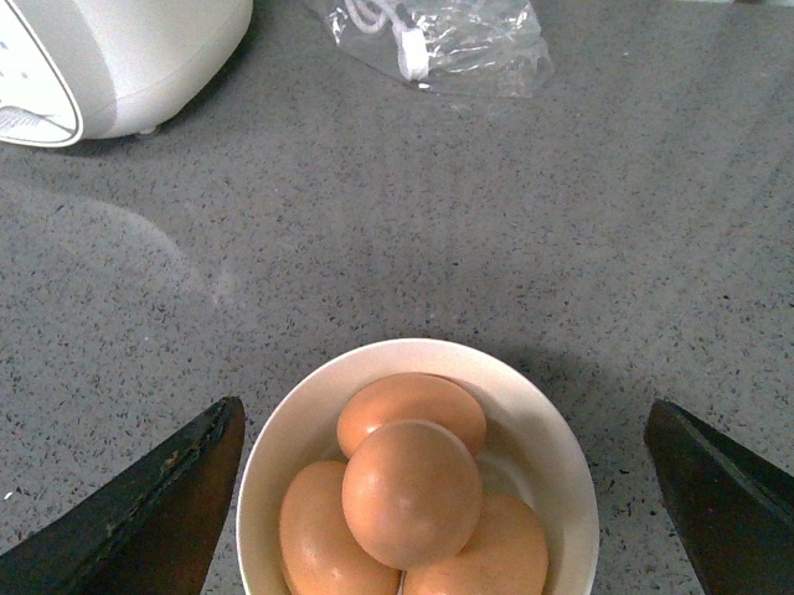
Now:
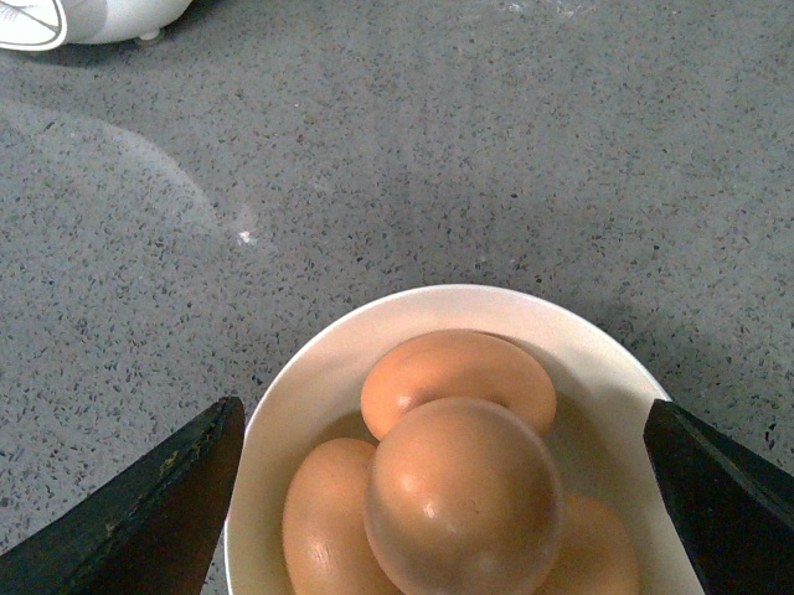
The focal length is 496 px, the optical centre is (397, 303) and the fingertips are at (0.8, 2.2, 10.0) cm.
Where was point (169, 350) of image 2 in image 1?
[173, 398]
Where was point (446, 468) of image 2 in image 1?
[398, 465]
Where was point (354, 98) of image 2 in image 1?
[324, 184]
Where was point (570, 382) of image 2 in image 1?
[497, 411]
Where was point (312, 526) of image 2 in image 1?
[302, 527]
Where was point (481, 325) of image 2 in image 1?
[429, 369]
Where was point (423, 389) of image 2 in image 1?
[383, 418]
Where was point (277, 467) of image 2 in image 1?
[273, 487]
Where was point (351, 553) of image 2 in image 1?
[333, 543]
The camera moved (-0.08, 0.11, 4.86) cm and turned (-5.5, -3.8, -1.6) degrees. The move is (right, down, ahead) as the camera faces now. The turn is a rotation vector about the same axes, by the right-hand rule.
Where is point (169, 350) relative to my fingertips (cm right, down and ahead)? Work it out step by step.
In image 1: (173, 398)
Lens distortion: small
Corrected for the turn = (173, 398) rotated by (5.5, 3.8, 1.6) degrees = (212, 342)
Shift in x = 212 - 169 = 43 px
Pixels from centre = 212 - 397 = -185 px
Depth = (focal length * move right - pixels from centre * move ahead) / shift = (496 * (-0.08) - (-185) * 4.86) / 43 = (-39.68 - (-899.1)) / 43 = 859.42 / 43 = 20.0 cm
Right of the camera = (x - centre x) * depth / focal length = (169 - 397) * 20.0 / 496 = -9.2 cm
Down from the camera = (y - centre y) * depth / focal length = (350 - 303) * 20.0 / 496 = 1.9 cm
Offset = (right, down, depth) - fingertips = (-9.2, 1.9, 20.0) - (0.8, 2.2, 10.0) = (-10.0, -0.3, 10.0) cm
Between the fingers? no
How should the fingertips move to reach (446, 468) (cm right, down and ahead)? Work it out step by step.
In image 1: (398, 465)
Lens distortion: small
Corrected for the turn = (398, 465) rotated by (5.5, 3.8, 1.6) degrees = (427, 414)
Shift in y = 414 - 468 = -54 px
Pixels from centre = 414 - 303 = 111 px
Depth = (focal length * move down - pixels from centre * move ahead) / shift = (496 * 0.11 - 111 * 4.86) / (-54) = (54.56 - 539.46) / (-54) = -484.9 / (-54) = 9.0 cm
Right of the camera = (x - centre x) * depth / focal length = (446 - 397) * 9.0 / 496 = 0.9 cm
Down from the camera = (y - centre y) * depth / focal length = (468 - 303) * 9.0 / 496 = 3.0 cm
Offset = (right, down, depth) - fingertips = (0.9, 3.0, 9.0) - (0.8, 2.2, 10.0) = (0.1, 0.8, -1.0) cm
Between the fingers? yes
